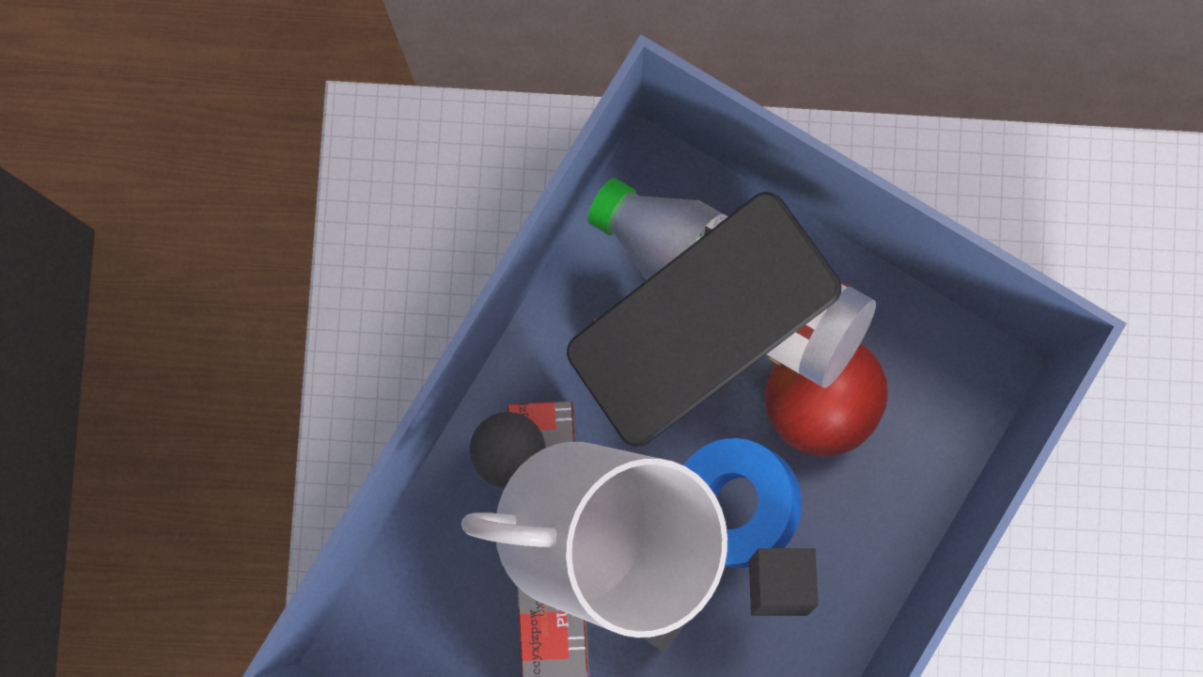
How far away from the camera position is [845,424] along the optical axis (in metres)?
1.205

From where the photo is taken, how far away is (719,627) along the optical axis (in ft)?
4.129

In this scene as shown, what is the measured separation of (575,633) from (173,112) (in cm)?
106.5

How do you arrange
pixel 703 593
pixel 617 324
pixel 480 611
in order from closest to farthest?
1. pixel 703 593
2. pixel 617 324
3. pixel 480 611

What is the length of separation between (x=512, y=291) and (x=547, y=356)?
8.6 cm

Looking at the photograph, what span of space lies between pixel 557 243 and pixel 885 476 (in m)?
0.243

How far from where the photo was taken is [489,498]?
4.157 feet

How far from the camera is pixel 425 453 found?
1.251m

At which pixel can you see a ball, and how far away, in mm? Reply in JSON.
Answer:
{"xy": [504, 446], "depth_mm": 1131}

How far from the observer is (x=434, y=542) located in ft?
4.148

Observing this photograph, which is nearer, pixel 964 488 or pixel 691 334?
pixel 691 334

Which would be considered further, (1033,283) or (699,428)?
(699,428)

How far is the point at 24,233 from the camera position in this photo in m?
1.815

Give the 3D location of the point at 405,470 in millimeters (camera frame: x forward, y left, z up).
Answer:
(1205, 112, -76)

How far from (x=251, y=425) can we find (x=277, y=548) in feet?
0.399

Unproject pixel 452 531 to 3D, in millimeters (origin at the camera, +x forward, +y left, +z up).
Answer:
(1265, 90, -116)

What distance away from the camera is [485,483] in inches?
49.93

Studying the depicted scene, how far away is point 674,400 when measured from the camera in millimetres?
1146
